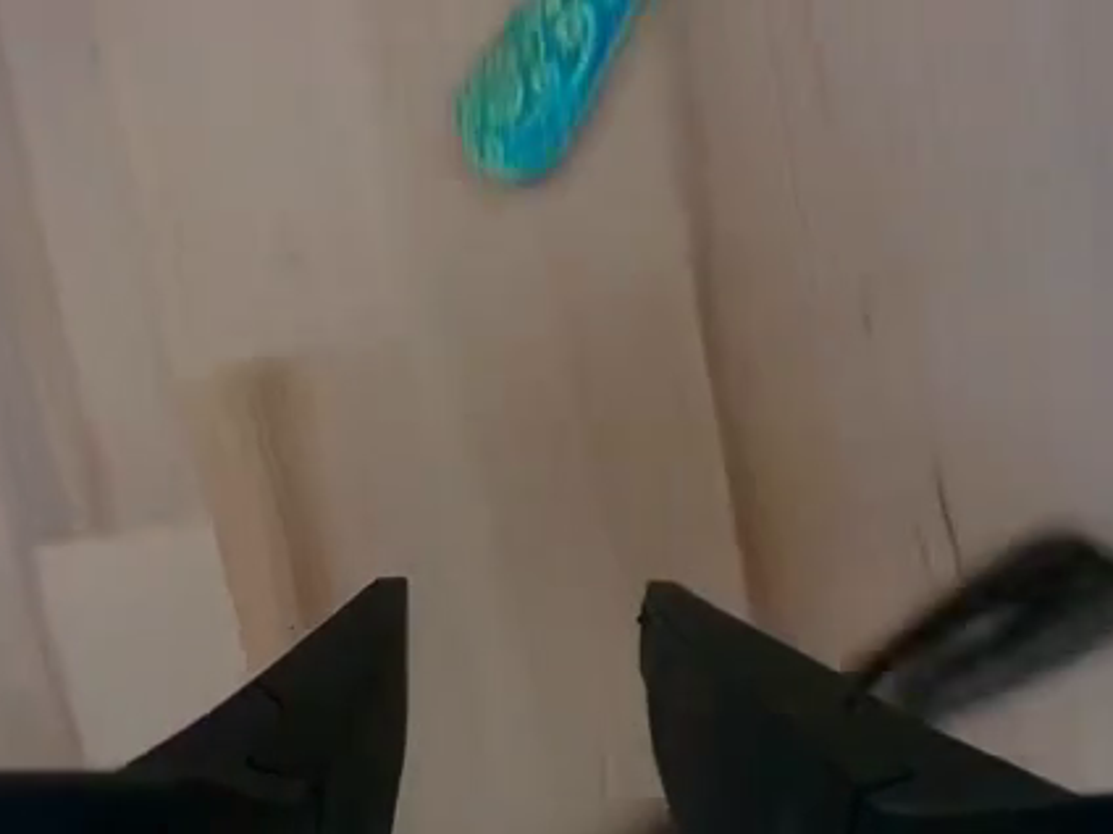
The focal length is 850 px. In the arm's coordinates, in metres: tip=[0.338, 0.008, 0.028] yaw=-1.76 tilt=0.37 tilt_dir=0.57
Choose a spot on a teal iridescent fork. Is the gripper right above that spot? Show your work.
Teal iridescent fork: at (528, 93)
Going straight down, the gripper lands at: (584, 574)
Gap right in the image ≈ -0.008 m
Gap up in the image ≈ 0.078 m
Image right, in the arm's axes = (cos(yaw), sin(yaw)) = (cos(-1.76), sin(-1.76)) = (-0.188, -0.982)
Image up, in the arm's axes = (-sin(yaw), cos(yaw)) = (0.982, -0.188)
Move = gap right * image right + gap up * image up = -0.008 * (-0.188, -0.982) + 0.078 * (0.982, -0.188) = (0.078, -0.007) m
Target = tip + move = (0.338, 0.008) + (0.078, -0.007) = (0.416, 0.001) m
Length of the move = sqrt(0.078^2 + (-0.007)^2) = 0.078 m
Lined up (within 0.02 m)? 0.078 >= 0.02, so no
